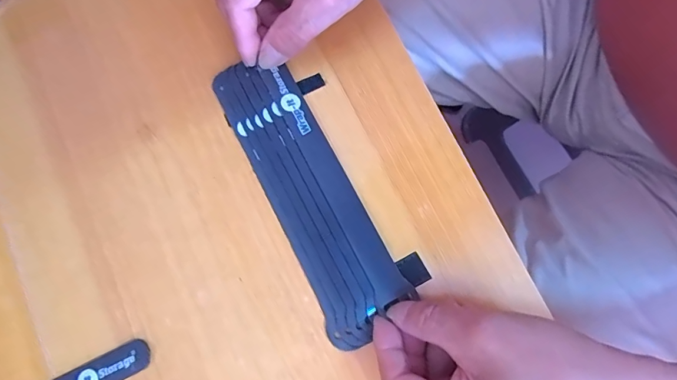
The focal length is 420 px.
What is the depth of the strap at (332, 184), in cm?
27.3
